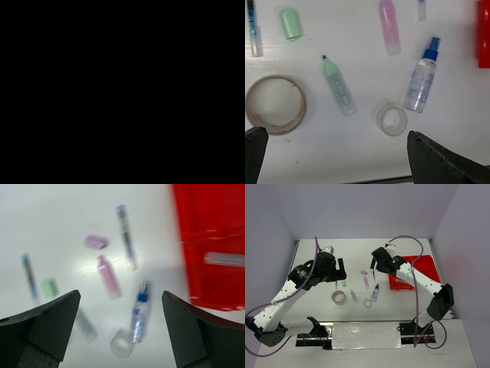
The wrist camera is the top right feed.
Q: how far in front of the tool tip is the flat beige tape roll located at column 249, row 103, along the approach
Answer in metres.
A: ~0.152 m
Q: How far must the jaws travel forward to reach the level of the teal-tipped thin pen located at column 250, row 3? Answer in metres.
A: ~0.260 m
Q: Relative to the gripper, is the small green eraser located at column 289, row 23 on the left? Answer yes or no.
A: yes
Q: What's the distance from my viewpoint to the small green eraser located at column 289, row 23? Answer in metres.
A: ~0.378 m
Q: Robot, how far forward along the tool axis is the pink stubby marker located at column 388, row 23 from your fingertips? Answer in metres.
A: ~0.285 m
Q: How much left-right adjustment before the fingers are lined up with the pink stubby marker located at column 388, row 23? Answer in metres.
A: right by 0.072 m
